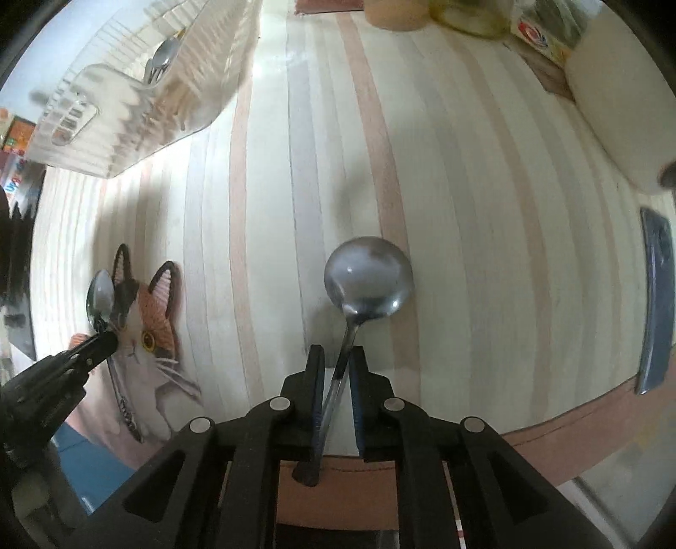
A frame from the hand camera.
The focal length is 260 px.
In this image, the depth of point (x=412, y=420) is roughly 7 centimeters.
Along the camera's viewing axis, point (x=286, y=505) is 12 centimeters out.
From the viewpoint of this photo, point (x=212, y=441) is 6 centimeters away.
The distance of point (x=365, y=66) from point (x=330, y=274) is about 14 centimeters.
